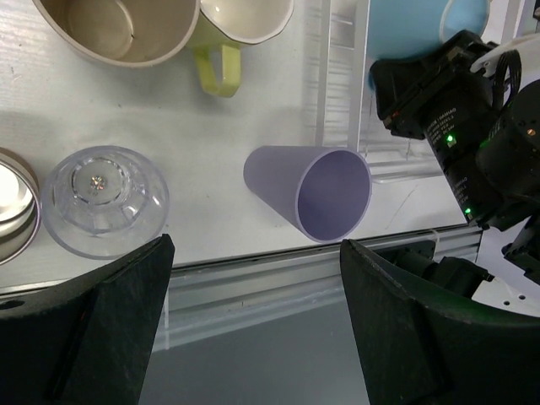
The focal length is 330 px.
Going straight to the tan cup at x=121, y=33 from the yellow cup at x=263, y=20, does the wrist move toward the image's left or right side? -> left
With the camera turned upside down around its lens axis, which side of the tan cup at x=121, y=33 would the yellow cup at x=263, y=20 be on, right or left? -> left
